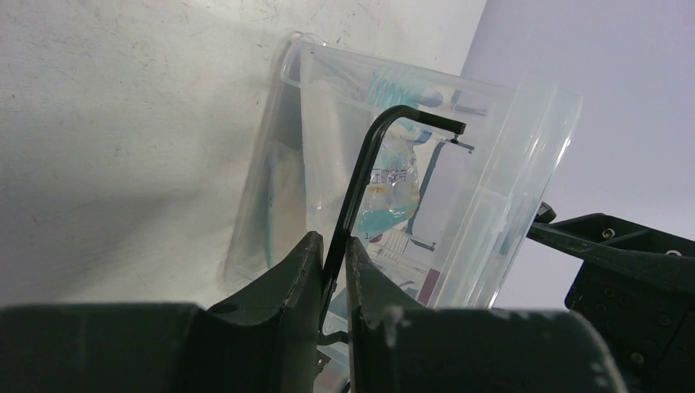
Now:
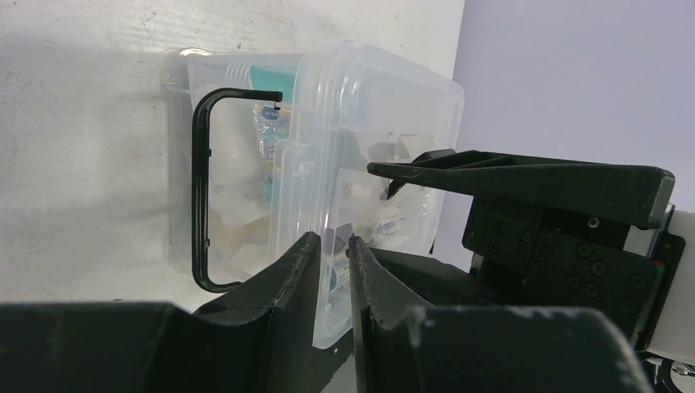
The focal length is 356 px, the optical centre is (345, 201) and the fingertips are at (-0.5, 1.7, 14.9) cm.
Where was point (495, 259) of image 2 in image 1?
[612, 332]
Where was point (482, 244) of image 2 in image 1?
[594, 311]
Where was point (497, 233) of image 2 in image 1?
[618, 305]
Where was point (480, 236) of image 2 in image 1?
[593, 302]
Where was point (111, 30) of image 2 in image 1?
[246, 1]
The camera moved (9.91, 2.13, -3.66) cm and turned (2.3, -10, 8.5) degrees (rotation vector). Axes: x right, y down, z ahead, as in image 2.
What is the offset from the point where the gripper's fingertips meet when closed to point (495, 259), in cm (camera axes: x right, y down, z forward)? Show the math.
Same point in image 1: (612, 332)
Lens distortion: small
With the camera's turn undone = (612, 332) rotated by (-2.3, 10, -8.5) degrees = (753, 319)
Parallax in x = 753 - 495 = 258 px
Pixels from centre = 753 - 345 = 408 px
Depth = (focal length · move right - pixels from centre · move ahead) / parallax = (356 · 9.91 - 408 · (-3.66)) / 258 = (3527.96 - (-1493.28)) / 258 = 5021.24 / 258 = 19.5 cm
Right of the camera = (x - centre x) · depth / focal length = (495 - 345) · 19.5 / 356 = 8.2 cm
Down from the camera = (y - centre y) · depth / focal length = (259 - 201) · 19.5 / 356 = 3.2 cm
From the fingertips = (right, down, depth) - fingertips = (8.2, 3.2, 19.5) - (-0.5, 1.7, 14.9) = (8.7, 1.5, 4.6) cm
Between the fingers? no
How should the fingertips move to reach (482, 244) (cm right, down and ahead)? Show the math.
Same point in image 1: (594, 311)
Lens distortion: small
With the camera's turn undone = (594, 311) rotated by (-2.3, 10, -8.5) degrees = (723, 296)
Parallax in x = 723 - 482 = 241 px
Pixels from centre = 723 - 345 = 378 px
Depth = (focal length · move right - pixels from centre · move ahead) / parallax = (356 · 9.91 - 378 · (-3.66)) / 241 = (3527.96 - (-1383.48)) / 241 = 4911.44 / 241 = 20.4 cm
Right of the camera = (x - centre x) · depth / focal length = (482 - 345) · 20.4 / 356 = 7.9 cm
Down from the camera = (y - centre y) · depth / focal length = (244 - 201) · 20.4 / 356 = 2.5 cm
From the fingertips = (right, down, depth) - fingertips = (7.9, 2.5, 20.4) - (-0.5, 1.7, 14.9) = (8.4, 0.8, 5.5) cm
Between the fingers? no
